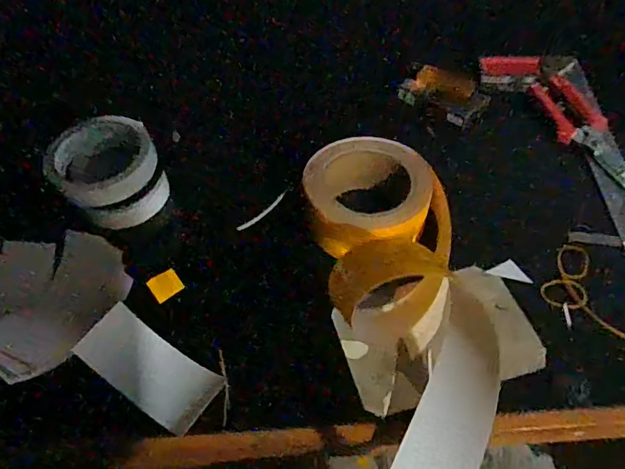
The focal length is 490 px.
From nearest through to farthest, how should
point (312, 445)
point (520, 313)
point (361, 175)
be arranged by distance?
point (312, 445), point (520, 313), point (361, 175)

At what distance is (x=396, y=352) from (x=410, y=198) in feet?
0.447

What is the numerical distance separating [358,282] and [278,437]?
0.140 m

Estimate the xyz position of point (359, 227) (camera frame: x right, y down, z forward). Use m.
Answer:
(0.042, -0.006, 0.433)

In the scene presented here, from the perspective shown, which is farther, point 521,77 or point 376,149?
point 521,77

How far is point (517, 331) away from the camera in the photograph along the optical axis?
38.9cm

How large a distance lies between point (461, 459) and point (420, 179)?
232 millimetres

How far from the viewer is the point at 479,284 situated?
1.376 feet

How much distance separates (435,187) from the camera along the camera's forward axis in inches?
17.13

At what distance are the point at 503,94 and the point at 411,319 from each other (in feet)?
1.056

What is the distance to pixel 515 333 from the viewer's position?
38.8 cm

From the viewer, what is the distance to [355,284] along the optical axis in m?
0.419

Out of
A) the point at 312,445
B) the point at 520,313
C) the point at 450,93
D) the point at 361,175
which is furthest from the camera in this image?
the point at 450,93

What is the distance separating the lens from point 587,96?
565mm

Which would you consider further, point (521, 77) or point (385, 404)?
point (521, 77)

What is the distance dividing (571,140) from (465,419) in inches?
13.84

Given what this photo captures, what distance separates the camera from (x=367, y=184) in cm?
44.8

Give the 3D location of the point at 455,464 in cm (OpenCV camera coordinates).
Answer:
(9.1, 14.7, 31.1)

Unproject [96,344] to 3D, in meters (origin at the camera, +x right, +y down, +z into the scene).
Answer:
(-0.166, 0.085, 0.376)

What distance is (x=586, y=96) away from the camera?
22.28 inches

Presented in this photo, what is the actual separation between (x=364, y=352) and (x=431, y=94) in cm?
33.5

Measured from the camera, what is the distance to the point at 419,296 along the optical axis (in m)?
0.411

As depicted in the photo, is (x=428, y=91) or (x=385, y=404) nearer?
(x=385, y=404)
